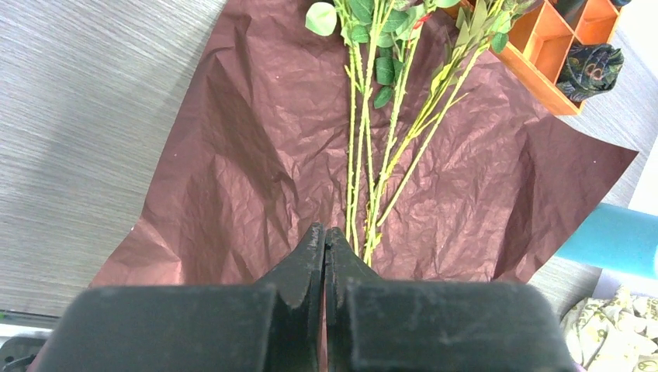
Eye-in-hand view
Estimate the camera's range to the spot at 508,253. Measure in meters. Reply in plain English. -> The spot at 508,253 is at a depth of 0.464 m.
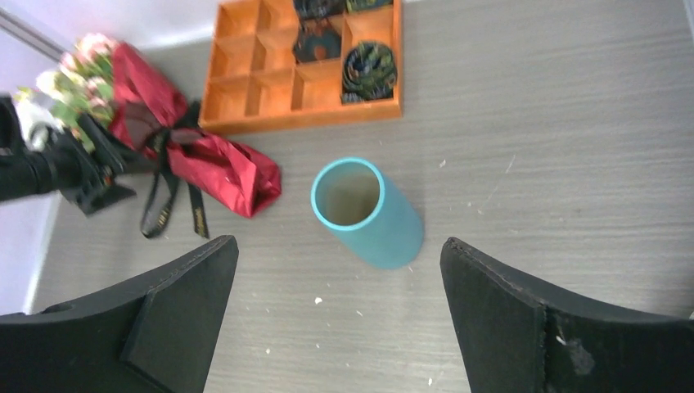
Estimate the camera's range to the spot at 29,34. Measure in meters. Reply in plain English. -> The spot at 29,34 is at a depth of 0.746 m.
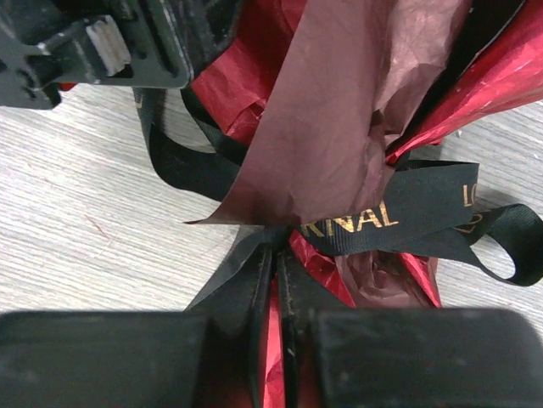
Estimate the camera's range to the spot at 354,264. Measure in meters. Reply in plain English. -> The spot at 354,264 is at a depth of 0.189 m.
